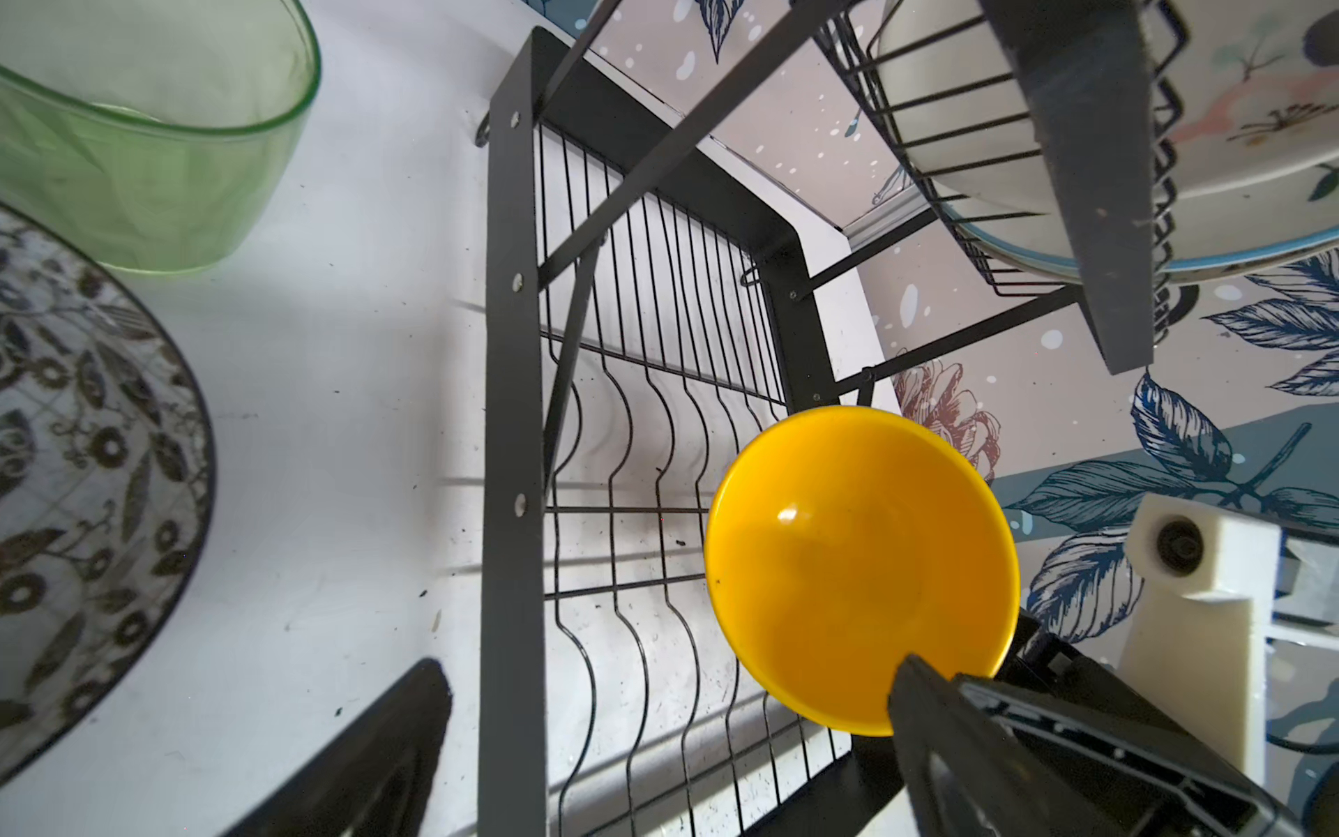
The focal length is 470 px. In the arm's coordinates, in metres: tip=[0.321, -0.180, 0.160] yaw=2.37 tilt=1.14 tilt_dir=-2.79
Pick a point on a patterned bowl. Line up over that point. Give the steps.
Patterned bowl: pixel (109, 469)
Going straight down, the gripper lands at: (411, 682)
Offset right in the image ≈ -0.098 m
Offset up in the image ≈ 0.045 m
Image right, in the arm's axes = (cos(yaw), sin(yaw)) = (cos(2.37), sin(2.37)) = (-0.717, 0.697)
Image up, in the arm's axes = (-sin(yaw), cos(yaw)) = (-0.697, -0.717)
Move = offset right · image right + offset up · image up = -0.098 · (-0.717, 0.697) + 0.045 · (-0.697, -0.717) = (0.039, -0.101) m
Target = tip + move = (0.321, -0.180) + (0.039, -0.101) = (0.360, -0.281) m
Length of the move = √(0.039² + (-0.101)²) = 0.108 m
Lined up to begin with (within 0.02 m)? 0.108 ≥ 0.02, so no
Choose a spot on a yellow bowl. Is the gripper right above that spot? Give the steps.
Yellow bowl: pixel (862, 559)
Going straight down, the gripper lands at: (411, 682)
Offset right in the image ≈ 0.129 m
Offset up in the image ≈ 0.043 m
Image right, in the arm's axes = (cos(yaw), sin(yaw)) = (cos(2.37), sin(2.37)) = (-0.717, 0.697)
Image up, in the arm's axes = (-sin(yaw), cos(yaw)) = (-0.697, -0.717)
Move = offset right · image right + offset up · image up = 0.129 · (-0.717, 0.697) + 0.043 · (-0.697, -0.717) = (-0.122, 0.059) m
Target = tip + move = (0.321, -0.180) + (-0.122, 0.059) = (0.199, -0.121) m
Length of the move = √((-0.122)² + 0.059²) = 0.136 m
Lined up (within 0.02 m)? 0.136 ≥ 0.02, so no
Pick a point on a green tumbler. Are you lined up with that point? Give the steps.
Green tumbler: pixel (220, 65)
Going straight down, the gripper lands at: (411, 682)
Offset right in the image ≈ -0.123 m
Offset up in the image ≈ 0.178 m
Image right, in the arm's axes = (cos(yaw), sin(yaw)) = (cos(2.37), sin(2.37)) = (-0.717, 0.697)
Image up, in the arm's axes = (-sin(yaw), cos(yaw)) = (-0.697, -0.717)
Move = offset right · image right + offset up · image up = -0.123 · (-0.717, 0.697) + 0.178 · (-0.697, -0.717) = (-0.036, -0.213) m
Target = tip + move = (0.321, -0.180) + (-0.036, -0.213) = (0.285, -0.393) m
Length of the move = √((-0.036)² + (-0.213)²) = 0.216 m
Lined up (within 0.02 m)? 0.216 ≥ 0.02, so no
